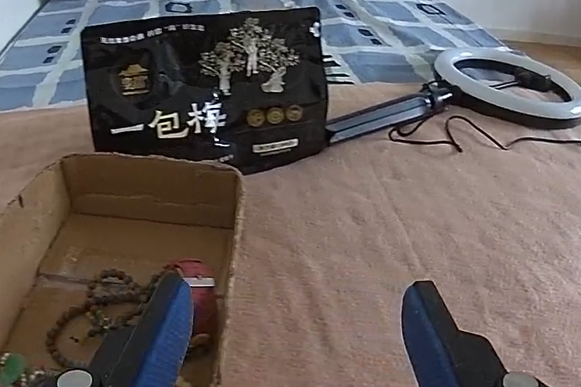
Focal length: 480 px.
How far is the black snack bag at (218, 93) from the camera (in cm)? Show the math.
Real size ≈ 22.9 cm
Edges: (87, 102), (326, 87)
Apparent size = √((326 − 87)² + (102 − 87)²) = 239 px
Depth = focal length × real size ÷ apparent size = 480 × 22.9 ÷ 239 = 46.0 cm
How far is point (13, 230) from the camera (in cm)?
31.6
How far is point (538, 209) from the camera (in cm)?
44.5
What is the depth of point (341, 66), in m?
0.73
